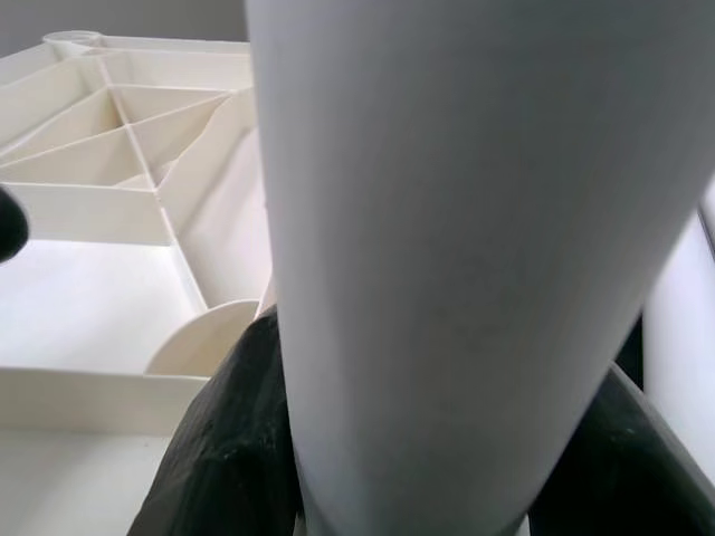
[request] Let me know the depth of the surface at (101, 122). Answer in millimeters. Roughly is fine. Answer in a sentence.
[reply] The surface at (101, 122) has a depth from the camera of 339 millimeters.
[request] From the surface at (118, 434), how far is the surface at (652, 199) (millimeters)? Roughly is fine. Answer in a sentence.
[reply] Taking depth into account, the surface at (118, 434) and the surface at (652, 199) are 156 millimeters apart.
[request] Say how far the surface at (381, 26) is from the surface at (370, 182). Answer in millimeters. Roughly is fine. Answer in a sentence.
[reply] The surface at (370, 182) lies at a distance from the surface at (381, 26) of about 15 millimeters.
